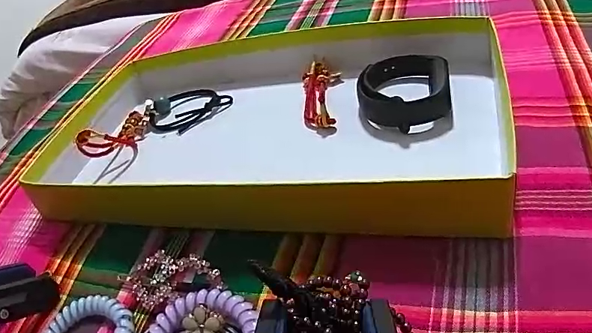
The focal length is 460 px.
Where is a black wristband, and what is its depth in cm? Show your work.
Location: (384, 109)
Opposite edges: (358, 98), (450, 90)
Apparent span = √((450 - 358)² + (98 - 90)²) = 92 px
Physical span ≈ 5.0 cm
Depth = focal length · physical span / apparent span = 460 · 5.0 / 92 = 25.0 cm
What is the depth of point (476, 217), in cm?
17.3
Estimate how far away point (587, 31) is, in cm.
28.3
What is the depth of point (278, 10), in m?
0.434
